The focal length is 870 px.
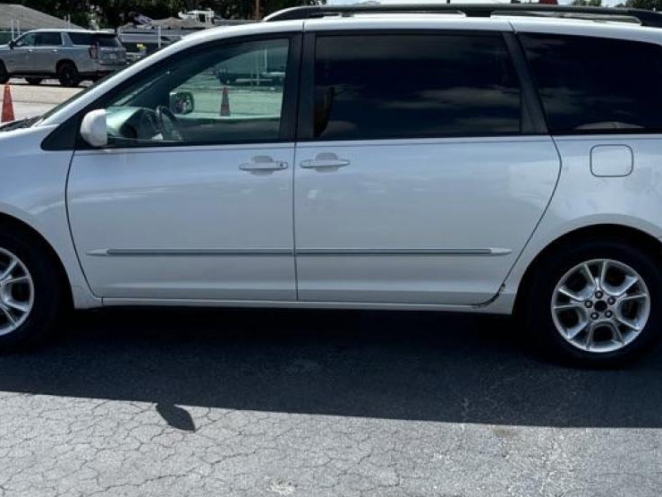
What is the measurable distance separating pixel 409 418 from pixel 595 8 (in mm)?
2545

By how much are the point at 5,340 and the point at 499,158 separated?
2.75 meters

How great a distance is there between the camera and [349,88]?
14.3ft

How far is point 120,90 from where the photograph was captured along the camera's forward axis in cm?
447

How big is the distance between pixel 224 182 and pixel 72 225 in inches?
32.4

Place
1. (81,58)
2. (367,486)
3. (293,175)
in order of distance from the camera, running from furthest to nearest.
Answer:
1. (81,58)
2. (293,175)
3. (367,486)

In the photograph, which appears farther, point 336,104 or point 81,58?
point 81,58

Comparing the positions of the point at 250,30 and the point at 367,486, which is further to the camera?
the point at 250,30

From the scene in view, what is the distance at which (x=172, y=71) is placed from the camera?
4.50 meters

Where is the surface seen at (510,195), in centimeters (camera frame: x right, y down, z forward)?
(89, -26, 428)

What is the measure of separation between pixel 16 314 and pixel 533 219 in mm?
2743

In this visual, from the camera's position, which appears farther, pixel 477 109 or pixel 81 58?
pixel 81 58

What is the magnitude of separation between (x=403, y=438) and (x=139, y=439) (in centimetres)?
114

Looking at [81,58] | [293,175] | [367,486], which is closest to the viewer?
[367,486]

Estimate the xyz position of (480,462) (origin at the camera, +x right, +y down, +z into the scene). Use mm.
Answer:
(618, 878, 3600)

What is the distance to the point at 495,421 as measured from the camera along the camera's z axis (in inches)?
156

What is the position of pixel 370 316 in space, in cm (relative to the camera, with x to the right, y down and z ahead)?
(25, 42, 543)

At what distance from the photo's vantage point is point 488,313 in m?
4.83

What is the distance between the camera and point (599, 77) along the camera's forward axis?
439 centimetres

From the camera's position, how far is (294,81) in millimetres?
4401

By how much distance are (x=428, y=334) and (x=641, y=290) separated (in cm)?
126

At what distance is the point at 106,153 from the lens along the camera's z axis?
4.43 meters

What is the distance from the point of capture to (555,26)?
14.5ft
